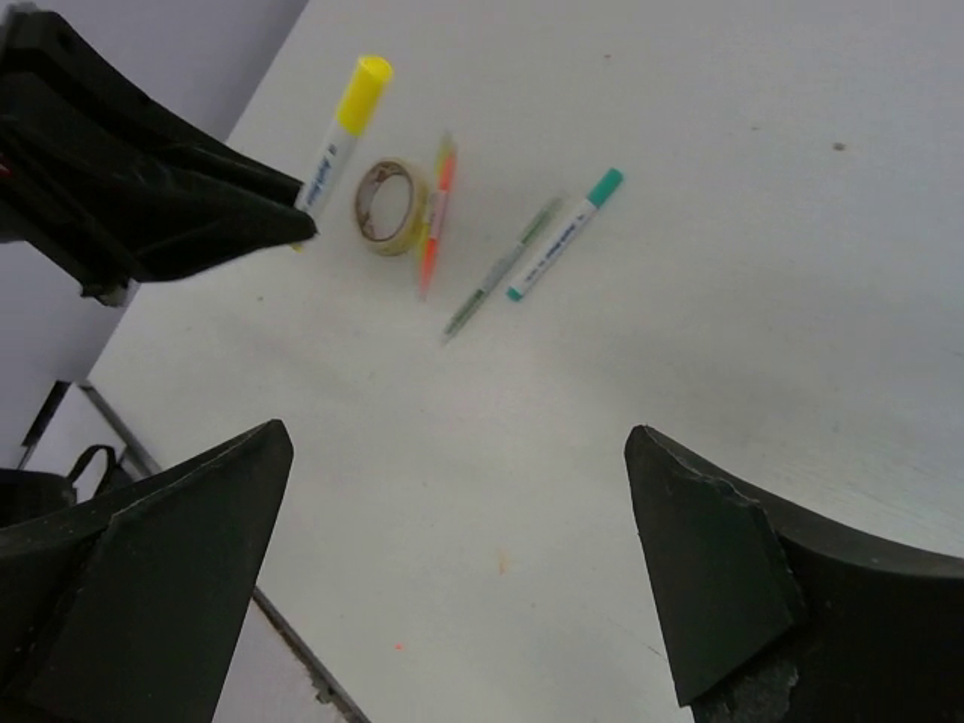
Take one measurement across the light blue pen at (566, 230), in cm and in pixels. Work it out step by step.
Real size ≈ 12.4 cm
Opposite edges: (510, 297), (618, 170)
Size in pixels = √((618 − 510)² + (297 − 170)²) = 167 px
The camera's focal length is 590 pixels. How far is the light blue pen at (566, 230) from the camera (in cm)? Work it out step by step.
Distance = focal length × real size / size in pixels = 590 × 12.4 / 167 = 43.8 cm
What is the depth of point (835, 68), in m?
0.384
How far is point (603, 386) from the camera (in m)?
0.396
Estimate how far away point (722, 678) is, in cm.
9.2
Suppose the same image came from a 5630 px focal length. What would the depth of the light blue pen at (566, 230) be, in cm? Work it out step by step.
Distance = focal length × real size / size in pixels = 5630 × 12.4 / 167 = 418.0 cm
